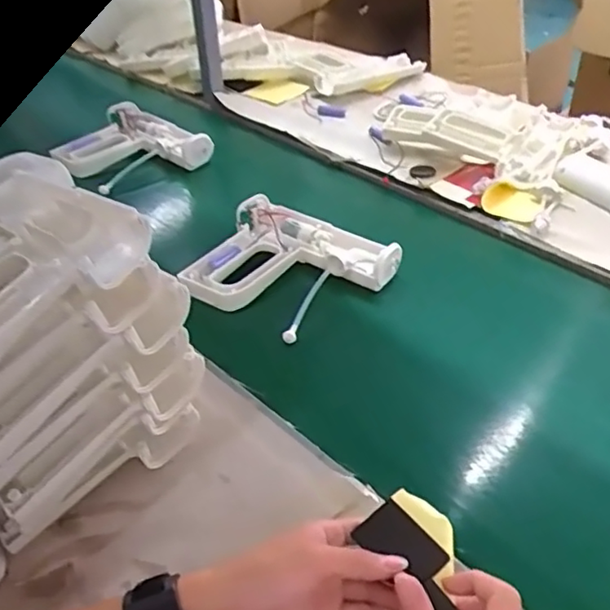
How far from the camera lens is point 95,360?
0.454 metres

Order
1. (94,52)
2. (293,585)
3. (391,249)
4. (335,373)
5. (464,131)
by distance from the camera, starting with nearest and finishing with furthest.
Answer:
(293,585) < (335,373) < (391,249) < (464,131) < (94,52)

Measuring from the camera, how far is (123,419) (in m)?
0.504

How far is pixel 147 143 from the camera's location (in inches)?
38.41

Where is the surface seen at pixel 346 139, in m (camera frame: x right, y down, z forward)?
(0.070, -0.273, 1.013)

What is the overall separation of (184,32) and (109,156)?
0.306 m

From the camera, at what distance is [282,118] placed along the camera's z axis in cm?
107.6

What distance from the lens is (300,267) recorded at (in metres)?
0.751

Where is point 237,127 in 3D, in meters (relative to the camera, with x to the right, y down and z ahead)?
(-0.118, -0.311, 1.071)

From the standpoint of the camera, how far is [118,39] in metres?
1.216

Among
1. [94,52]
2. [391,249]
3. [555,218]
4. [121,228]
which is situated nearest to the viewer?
[121,228]

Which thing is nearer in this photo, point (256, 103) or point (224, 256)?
point (224, 256)

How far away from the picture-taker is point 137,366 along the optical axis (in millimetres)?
478

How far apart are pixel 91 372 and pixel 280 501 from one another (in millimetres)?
186

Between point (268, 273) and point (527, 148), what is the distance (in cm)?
44.1

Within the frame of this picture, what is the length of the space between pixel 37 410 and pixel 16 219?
160mm

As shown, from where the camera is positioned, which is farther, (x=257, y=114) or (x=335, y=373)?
(x=257, y=114)

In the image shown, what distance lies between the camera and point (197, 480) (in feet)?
1.724

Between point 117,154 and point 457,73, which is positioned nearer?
point 117,154

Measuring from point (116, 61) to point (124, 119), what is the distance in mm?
319

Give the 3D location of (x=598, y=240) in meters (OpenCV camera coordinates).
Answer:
(0.367, -0.081, 0.763)

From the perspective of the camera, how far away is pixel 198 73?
1087mm

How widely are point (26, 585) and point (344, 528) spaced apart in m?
0.248
